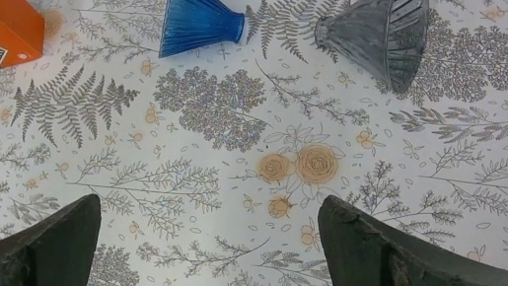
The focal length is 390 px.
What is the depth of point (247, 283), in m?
0.35
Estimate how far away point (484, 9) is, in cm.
38.3
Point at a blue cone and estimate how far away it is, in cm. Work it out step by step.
Position in the image: (198, 22)
Edge pixels: (166, 10), (244, 22)
Span in the image = sqrt((244 - 166)**2 + (22 - 10)**2) = 79 px
Real span ~ 8.3 cm
Distance from the camera = focal length * real span / span in the image = 390 * 8.3 / 79 = 41.0 cm
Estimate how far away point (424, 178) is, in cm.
35.2
